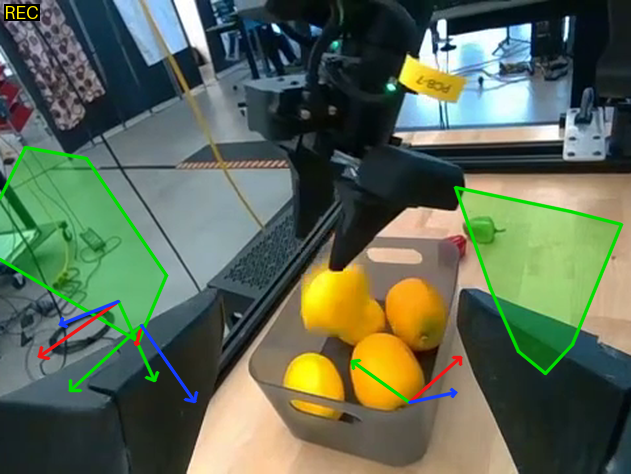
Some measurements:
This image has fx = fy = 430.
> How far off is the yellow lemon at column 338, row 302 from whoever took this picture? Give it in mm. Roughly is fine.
368
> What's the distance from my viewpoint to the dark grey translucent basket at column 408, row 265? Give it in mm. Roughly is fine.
429
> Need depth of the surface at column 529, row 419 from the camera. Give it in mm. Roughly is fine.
80
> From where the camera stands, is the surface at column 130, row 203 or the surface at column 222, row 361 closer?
surface at column 222, row 361
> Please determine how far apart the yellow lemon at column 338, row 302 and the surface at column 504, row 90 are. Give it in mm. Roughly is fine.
3562
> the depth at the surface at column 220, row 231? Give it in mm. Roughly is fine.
2560
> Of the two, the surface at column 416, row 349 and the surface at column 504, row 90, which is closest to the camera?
surface at column 416, row 349
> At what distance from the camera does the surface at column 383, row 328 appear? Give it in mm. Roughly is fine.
399
